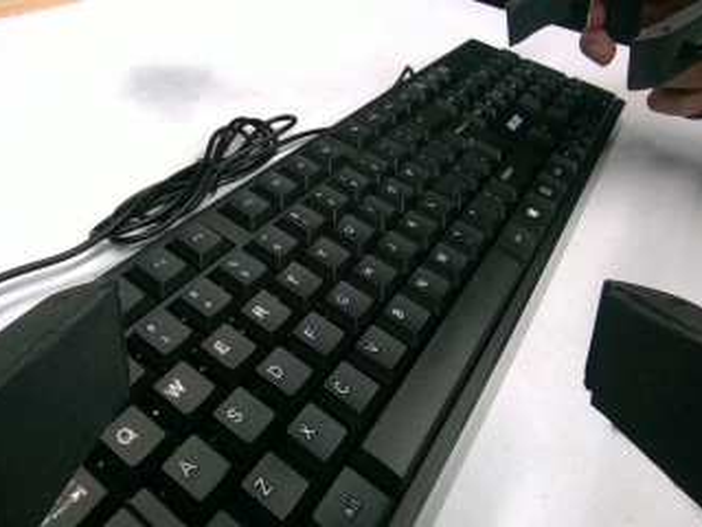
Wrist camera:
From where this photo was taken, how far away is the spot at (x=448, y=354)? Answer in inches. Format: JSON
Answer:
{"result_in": 6.6}
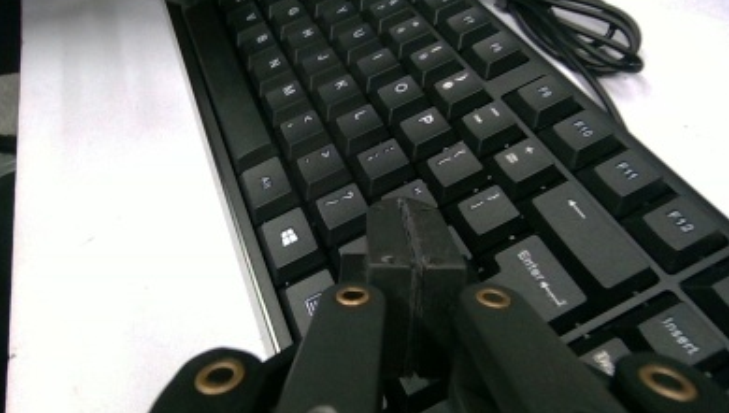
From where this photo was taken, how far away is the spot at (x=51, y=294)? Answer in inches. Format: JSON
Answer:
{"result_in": 6.0}
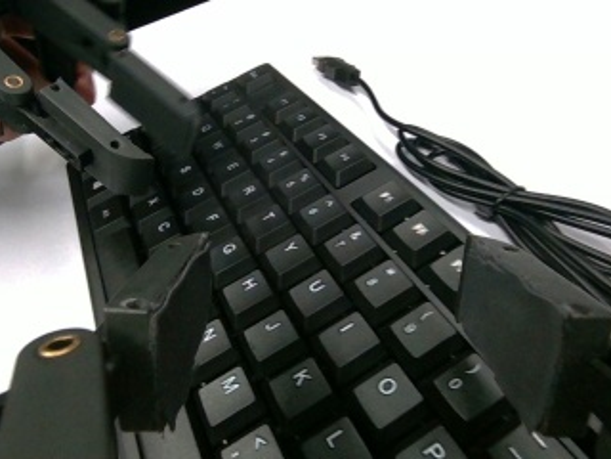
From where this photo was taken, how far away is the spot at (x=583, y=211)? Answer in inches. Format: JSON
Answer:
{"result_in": 5.8}
